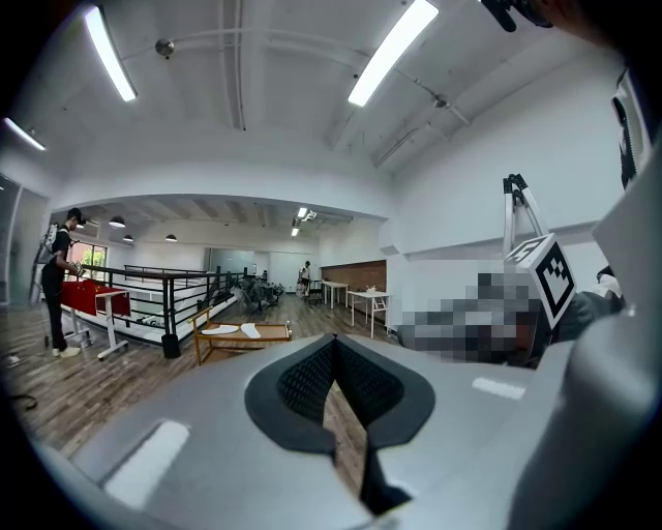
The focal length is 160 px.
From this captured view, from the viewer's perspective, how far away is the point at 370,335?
259.5 centimetres

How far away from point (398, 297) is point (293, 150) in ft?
10.020

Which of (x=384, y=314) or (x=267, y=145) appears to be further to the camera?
(x=384, y=314)

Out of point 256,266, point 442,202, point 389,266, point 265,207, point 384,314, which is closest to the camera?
point 442,202

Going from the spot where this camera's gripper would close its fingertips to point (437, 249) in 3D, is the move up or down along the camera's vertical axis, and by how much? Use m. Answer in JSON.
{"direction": "up", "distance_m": 0.203}

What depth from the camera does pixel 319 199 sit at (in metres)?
2.271

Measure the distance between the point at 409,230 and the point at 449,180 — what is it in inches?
39.17

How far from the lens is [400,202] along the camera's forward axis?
2.601 metres

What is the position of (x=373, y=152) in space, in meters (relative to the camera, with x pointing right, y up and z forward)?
(0.761, 1.984, 2.505)

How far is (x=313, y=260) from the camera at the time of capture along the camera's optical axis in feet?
22.930

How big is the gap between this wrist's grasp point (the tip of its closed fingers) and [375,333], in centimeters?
300.3

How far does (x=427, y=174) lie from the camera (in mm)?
2032

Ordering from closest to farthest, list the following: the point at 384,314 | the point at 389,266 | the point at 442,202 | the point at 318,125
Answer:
the point at 442,202 < the point at 318,125 < the point at 389,266 < the point at 384,314

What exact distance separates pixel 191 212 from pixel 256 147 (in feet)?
18.899

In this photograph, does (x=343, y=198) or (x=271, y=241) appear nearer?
(x=343, y=198)

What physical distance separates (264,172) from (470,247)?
3.007 metres

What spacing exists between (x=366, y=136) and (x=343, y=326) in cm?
357.9

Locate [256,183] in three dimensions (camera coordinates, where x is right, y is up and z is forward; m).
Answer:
(-1.095, 1.093, 1.977)

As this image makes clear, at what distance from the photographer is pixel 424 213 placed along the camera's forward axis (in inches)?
84.64

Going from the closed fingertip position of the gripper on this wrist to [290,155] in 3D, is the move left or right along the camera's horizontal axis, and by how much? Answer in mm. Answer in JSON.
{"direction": "left", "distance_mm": 682}

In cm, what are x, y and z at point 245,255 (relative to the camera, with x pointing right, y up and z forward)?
(-389.6, 22.1, 648.1)

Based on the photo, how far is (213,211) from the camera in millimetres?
5407

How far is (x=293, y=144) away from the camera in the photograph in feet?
7.178

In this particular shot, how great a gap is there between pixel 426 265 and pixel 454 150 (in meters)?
1.748

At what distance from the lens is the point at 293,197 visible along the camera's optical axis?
7.037ft

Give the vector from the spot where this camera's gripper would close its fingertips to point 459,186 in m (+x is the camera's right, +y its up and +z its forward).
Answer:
(1.639, 1.004, 1.476)

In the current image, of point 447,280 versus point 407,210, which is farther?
point 407,210
